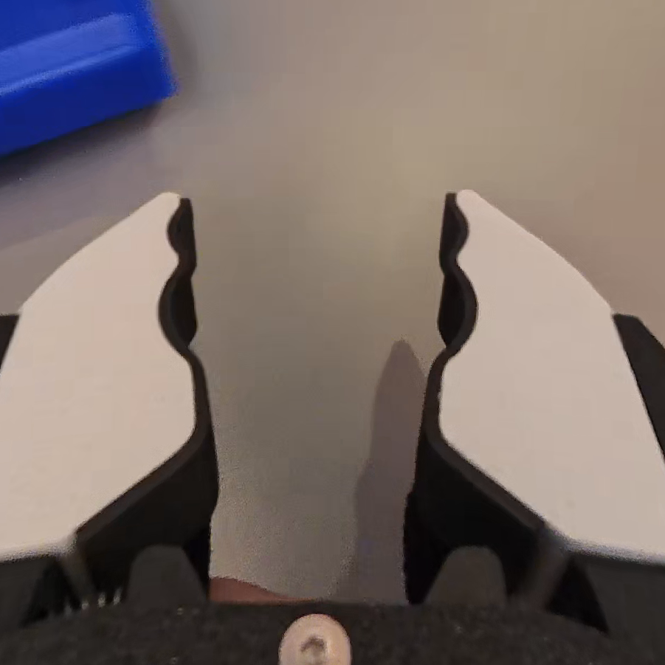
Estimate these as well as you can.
the point at (386, 593) z distance from camera = 18cm.
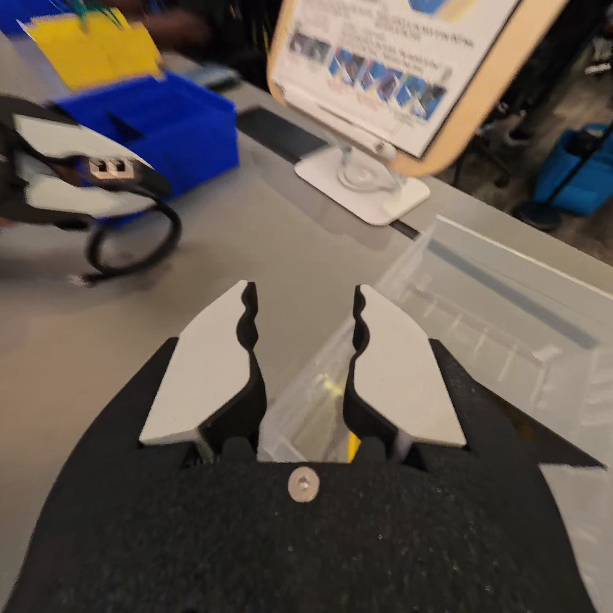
the point at (316, 442) z distance from camera = 26cm.
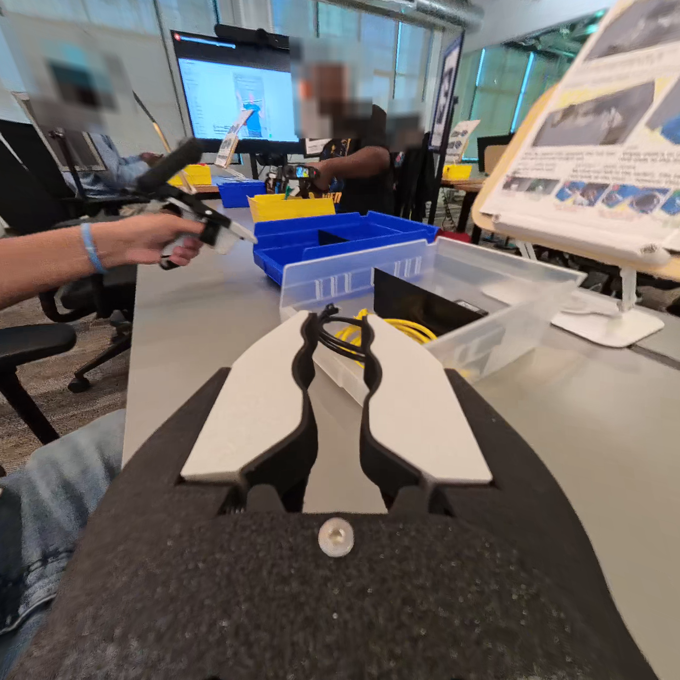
the point at (663, 222) z distance from camera = 31cm.
